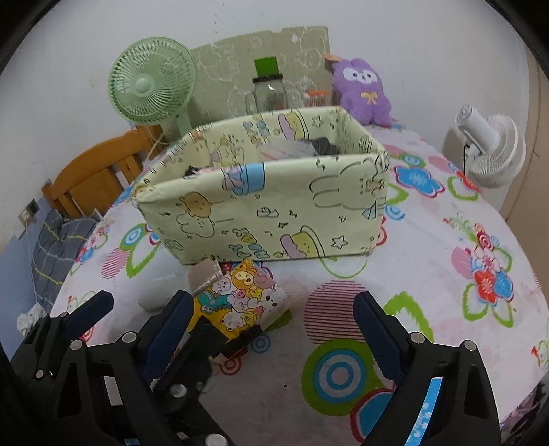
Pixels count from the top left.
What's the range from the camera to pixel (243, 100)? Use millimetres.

527 millimetres.

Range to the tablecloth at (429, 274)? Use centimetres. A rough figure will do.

15 centimetres.

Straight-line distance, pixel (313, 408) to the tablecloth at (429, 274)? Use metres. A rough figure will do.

0.15 metres.

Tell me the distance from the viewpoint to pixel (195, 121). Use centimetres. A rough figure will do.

56 centimetres.

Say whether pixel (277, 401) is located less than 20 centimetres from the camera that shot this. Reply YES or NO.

YES.

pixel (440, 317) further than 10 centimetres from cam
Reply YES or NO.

YES.

